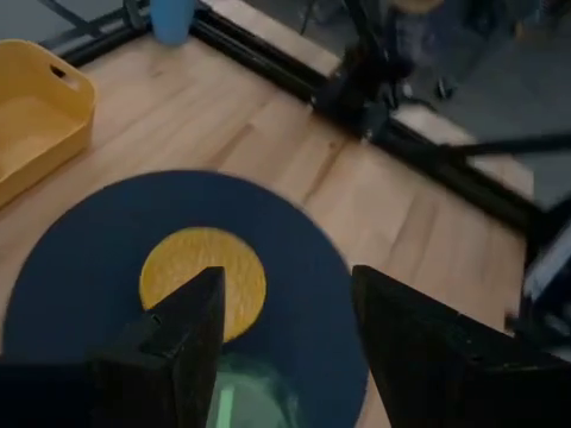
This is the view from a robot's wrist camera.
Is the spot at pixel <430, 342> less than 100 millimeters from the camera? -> Yes
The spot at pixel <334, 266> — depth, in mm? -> The spot at pixel <334, 266> sits about 495 millimeters away.
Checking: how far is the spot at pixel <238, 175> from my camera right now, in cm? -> About 53.3 centimeters from the camera.
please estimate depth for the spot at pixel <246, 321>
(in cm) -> It's about 36.3 centimeters away.
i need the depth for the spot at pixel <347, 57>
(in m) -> About 0.614 meters from the camera.
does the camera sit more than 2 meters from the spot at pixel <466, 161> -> No
